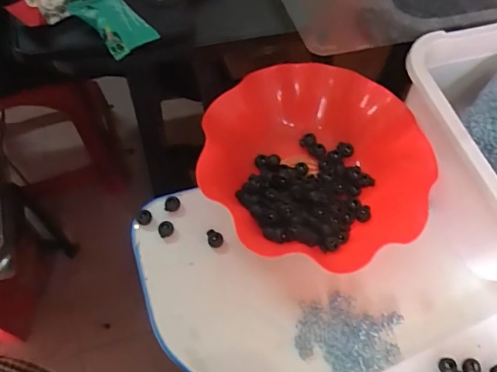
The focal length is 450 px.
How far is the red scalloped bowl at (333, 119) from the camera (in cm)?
46.7
